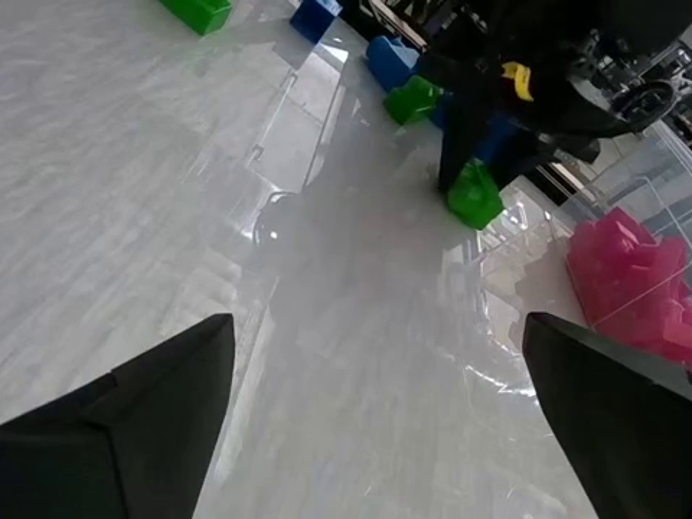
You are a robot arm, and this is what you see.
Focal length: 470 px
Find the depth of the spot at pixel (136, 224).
20.4 centimeters

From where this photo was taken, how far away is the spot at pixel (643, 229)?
48.1 centimeters

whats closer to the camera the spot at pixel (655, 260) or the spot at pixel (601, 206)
the spot at pixel (655, 260)

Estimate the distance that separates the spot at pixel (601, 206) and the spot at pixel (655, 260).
12.9 centimeters

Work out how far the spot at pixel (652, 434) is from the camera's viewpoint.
7.0 centimeters

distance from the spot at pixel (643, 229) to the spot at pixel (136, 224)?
48.4 centimeters

